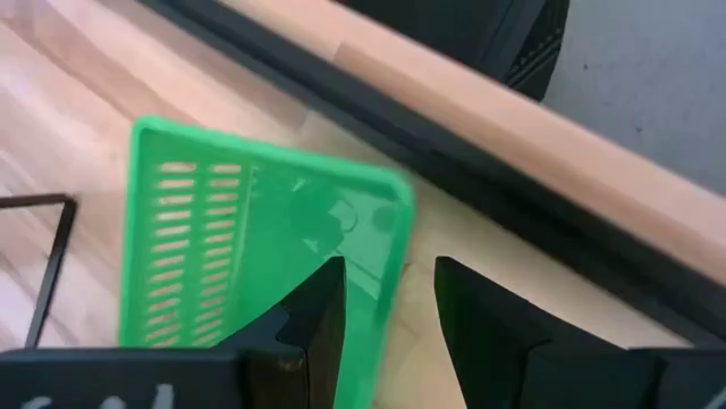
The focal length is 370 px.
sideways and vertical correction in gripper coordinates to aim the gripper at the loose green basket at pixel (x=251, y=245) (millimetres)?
The gripper should go 70mm left and 33mm down.
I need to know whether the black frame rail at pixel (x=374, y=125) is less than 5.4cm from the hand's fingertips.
nope
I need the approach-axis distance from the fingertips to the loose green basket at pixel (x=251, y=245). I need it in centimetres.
Estimated 8.1cm.
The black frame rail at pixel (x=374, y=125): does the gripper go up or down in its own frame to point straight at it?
The gripper should go up.
